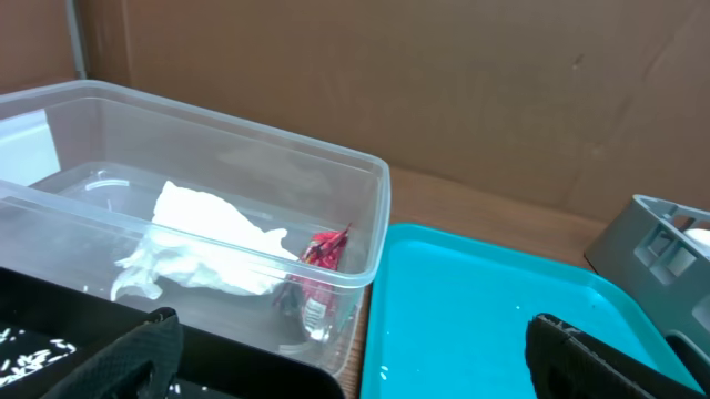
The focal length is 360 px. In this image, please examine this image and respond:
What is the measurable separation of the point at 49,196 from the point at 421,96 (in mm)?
487

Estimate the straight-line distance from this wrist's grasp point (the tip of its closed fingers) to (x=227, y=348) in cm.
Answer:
14.8

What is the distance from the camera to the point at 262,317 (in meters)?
0.29

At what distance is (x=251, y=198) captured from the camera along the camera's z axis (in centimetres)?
39.8

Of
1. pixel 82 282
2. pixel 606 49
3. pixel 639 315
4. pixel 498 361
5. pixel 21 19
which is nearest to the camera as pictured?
pixel 82 282

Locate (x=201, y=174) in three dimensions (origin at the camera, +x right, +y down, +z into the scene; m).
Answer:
(-0.168, -0.029, 0.390)

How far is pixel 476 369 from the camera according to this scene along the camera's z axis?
29.7cm

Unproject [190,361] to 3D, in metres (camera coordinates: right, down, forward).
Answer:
(-0.104, 0.101, 0.224)

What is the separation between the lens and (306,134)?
2.067 ft

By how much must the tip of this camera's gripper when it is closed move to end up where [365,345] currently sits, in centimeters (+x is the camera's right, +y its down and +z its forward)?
(0.8, 7.8, 18.4)

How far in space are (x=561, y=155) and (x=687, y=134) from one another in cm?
17.6

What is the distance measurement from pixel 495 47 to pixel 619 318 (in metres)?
0.39

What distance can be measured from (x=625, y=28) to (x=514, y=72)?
5.78 inches

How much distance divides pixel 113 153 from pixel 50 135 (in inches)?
2.55

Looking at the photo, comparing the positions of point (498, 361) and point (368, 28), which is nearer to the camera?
point (498, 361)

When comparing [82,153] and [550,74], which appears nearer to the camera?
[82,153]

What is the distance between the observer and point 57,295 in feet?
0.72

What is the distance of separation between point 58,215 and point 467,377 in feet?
0.99

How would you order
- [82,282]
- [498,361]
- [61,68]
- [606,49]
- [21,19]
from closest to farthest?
1. [82,282]
2. [498,361]
3. [606,49]
4. [21,19]
5. [61,68]

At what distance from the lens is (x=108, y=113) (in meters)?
0.36

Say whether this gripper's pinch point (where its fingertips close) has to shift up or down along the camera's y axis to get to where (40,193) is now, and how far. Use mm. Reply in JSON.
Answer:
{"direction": "up", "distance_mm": 38}

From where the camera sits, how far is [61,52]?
0.62m

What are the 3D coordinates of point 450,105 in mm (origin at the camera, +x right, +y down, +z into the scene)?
(149, -150, 567)

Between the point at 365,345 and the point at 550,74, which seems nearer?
the point at 365,345

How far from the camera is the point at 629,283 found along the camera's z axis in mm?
429

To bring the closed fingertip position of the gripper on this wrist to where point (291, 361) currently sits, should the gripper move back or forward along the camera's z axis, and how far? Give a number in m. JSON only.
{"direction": "forward", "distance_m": 0.112}

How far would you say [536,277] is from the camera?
1.399 ft
